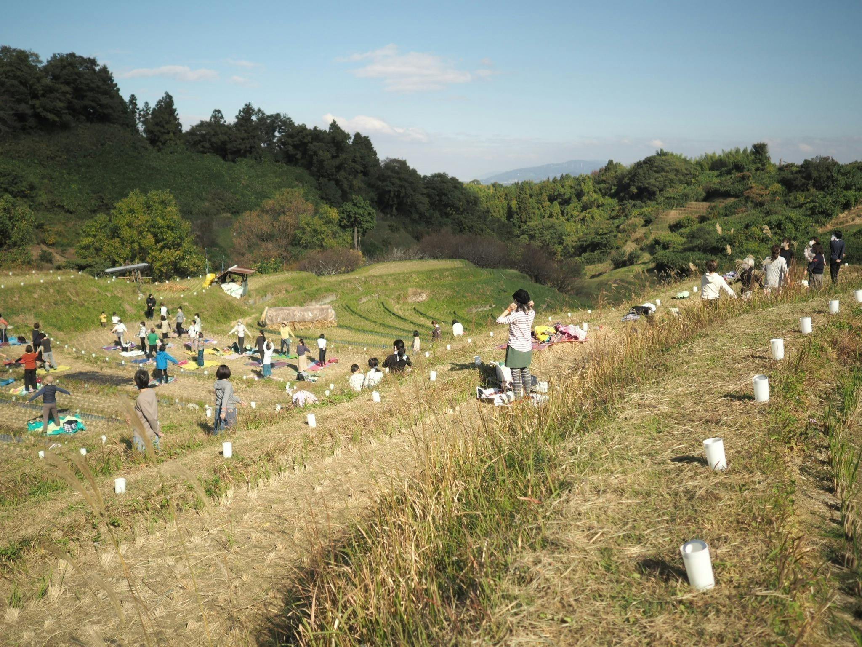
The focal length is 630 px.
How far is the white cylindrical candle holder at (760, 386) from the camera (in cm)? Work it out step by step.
Edges: (760, 374), (762, 401)
Actual size ≈ 21.0 cm
Size in the image = √((762 − 760)² + (401 − 374)²) = 27 px
Depth = focal length × actual size / size in the image = 630 × 21.0 / 27 = 490.0 cm
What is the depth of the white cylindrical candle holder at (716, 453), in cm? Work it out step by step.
Edges: (712, 438), (718, 470)
Actual size ≈ 20.0 cm
Size in the image = √((718 − 712)² + (470 − 438)²) = 33 px
Depth = focal length × actual size / size in the image = 630 × 20.0 / 33 = 381.8 cm
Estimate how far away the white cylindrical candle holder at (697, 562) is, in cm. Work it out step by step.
Edges: (692, 539), (704, 590)
Actual size ≈ 22.9 cm
Size in the image = √((704 − 692)² + (590 − 539)²) = 52 px
Depth = focal length × actual size / size in the image = 630 × 22.9 / 52 = 277.4 cm
